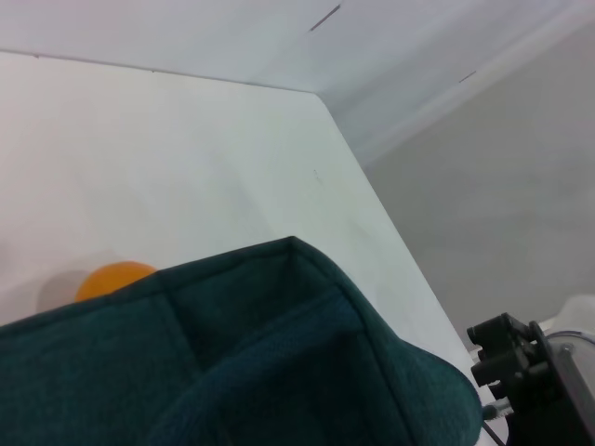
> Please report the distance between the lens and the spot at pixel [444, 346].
The camera is separated from the spot at pixel [444, 346] by 81.4 centimetres.
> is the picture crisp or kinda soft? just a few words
a bit soft and grainy
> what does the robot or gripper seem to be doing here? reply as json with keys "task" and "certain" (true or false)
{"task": "handling or moving a dark teal cloth item near a round orange object", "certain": false}
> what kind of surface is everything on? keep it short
a plain white tabletop
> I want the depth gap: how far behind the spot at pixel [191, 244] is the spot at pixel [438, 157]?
The offset in depth of the spot at pixel [438, 157] relative to the spot at pixel [191, 244] is 99.3 centimetres.
